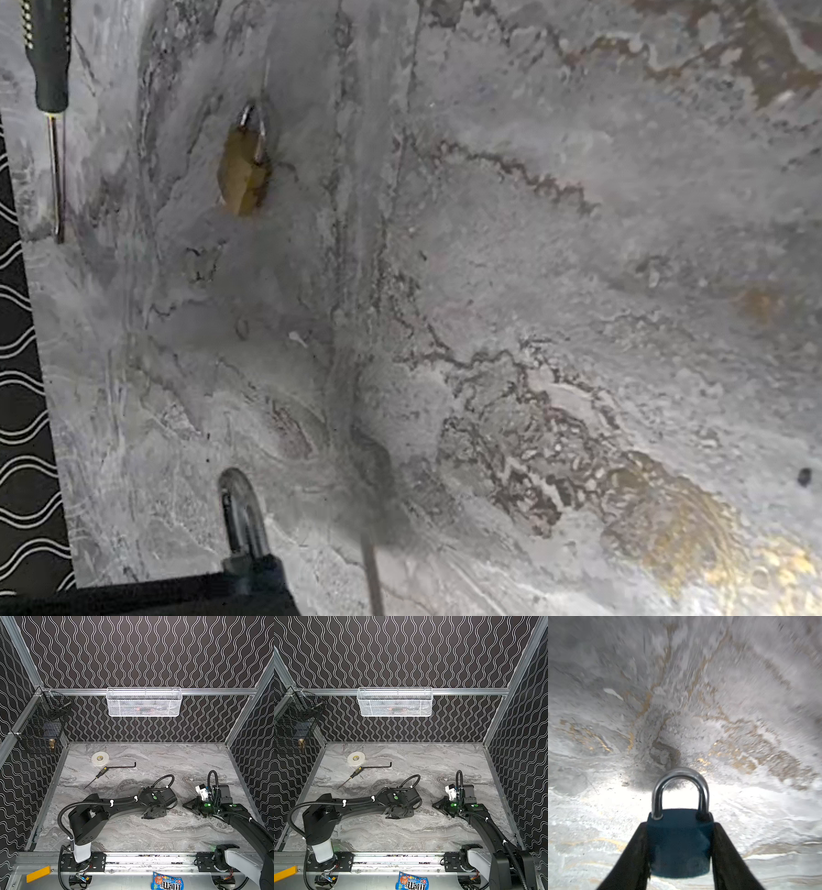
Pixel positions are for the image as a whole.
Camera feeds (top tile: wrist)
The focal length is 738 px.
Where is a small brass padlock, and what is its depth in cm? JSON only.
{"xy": [244, 158], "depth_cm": 28.3}
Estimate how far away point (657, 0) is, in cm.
15.0
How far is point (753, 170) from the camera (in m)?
0.139
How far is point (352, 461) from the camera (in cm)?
27.3
